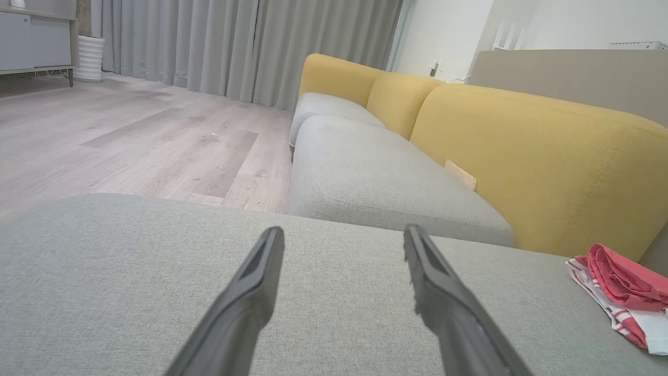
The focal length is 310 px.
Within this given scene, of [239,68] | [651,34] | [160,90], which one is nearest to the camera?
[651,34]

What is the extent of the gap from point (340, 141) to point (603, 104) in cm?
87.6

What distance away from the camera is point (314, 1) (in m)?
3.392

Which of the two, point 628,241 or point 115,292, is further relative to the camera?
point 628,241

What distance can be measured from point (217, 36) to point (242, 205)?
2.851m

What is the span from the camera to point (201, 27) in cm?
336.2

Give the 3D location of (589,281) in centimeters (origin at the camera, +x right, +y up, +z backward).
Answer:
(40.0, -14.6, -45.5)

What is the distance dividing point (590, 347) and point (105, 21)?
14.381ft

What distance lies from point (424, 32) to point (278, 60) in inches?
64.45

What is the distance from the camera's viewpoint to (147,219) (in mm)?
393

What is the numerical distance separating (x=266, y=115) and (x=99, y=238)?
296.8 cm

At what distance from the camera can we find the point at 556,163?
0.769 meters

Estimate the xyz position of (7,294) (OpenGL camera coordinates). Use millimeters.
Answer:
(-272, -88, -244)

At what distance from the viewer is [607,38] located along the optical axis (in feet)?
4.253

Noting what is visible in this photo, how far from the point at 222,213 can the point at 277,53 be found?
11.388ft

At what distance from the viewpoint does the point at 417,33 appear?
2871mm

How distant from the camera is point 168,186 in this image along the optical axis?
4.198ft

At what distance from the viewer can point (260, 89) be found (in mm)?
3655

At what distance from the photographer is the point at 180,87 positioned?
3.519m

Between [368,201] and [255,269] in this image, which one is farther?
[368,201]

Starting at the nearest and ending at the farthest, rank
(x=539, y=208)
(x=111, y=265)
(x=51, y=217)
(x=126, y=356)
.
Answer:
(x=126, y=356) → (x=111, y=265) → (x=51, y=217) → (x=539, y=208)

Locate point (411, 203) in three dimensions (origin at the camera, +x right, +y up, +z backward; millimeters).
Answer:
(185, -37, -742)

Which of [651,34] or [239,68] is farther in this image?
[239,68]
